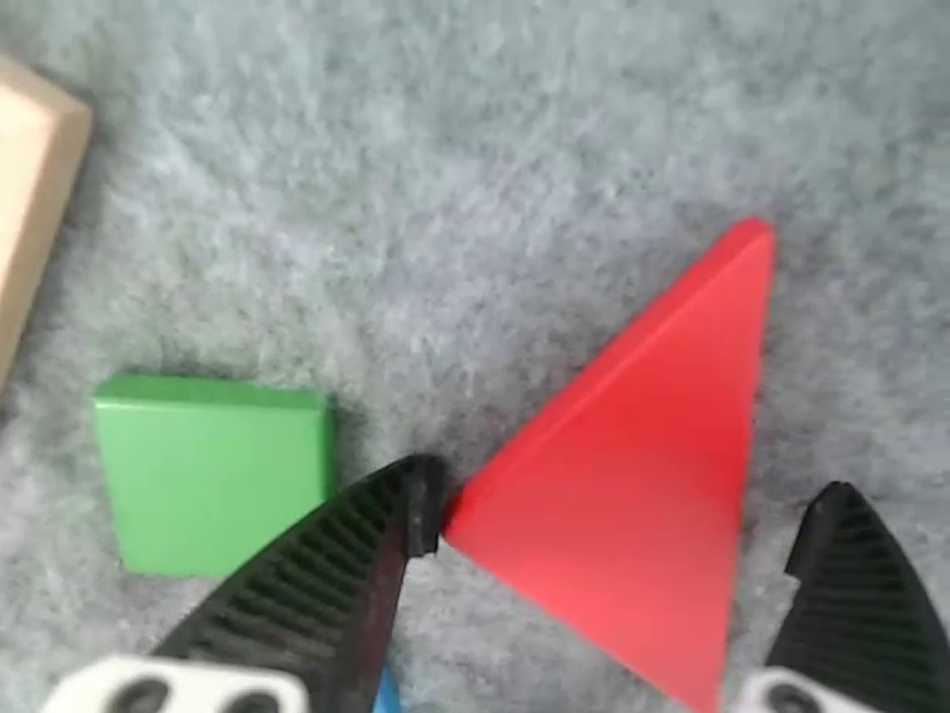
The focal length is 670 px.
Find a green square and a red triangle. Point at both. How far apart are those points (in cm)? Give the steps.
Green square: at (217, 467), depth ≈ 10.7 cm
Red triangle: at (640, 477), depth ≈ 10.9 cm
Difference across the image ≈ 6.8 cm
Depth difference = 10.9 - 10.7 = 0.2 cm
Straight-line distance = sqrt(difference across the image^2 + depth difference^2) = sqrt(6.8^2 + 0.2^2) = 6.8 cm
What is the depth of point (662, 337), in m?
0.097
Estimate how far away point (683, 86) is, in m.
0.087
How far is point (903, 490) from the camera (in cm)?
11.3
